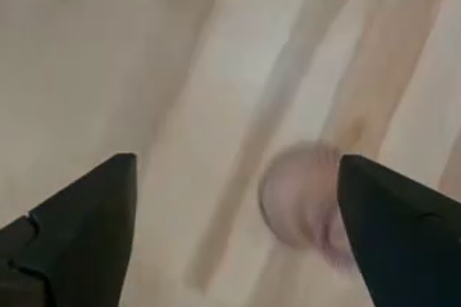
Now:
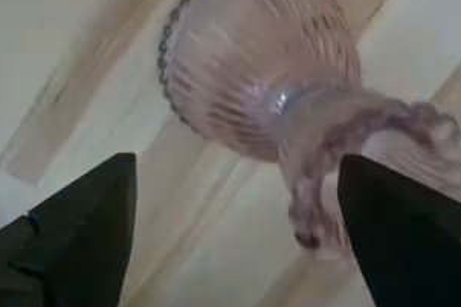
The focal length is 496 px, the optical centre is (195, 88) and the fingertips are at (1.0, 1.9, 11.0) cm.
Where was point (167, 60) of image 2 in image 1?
[265, 207]
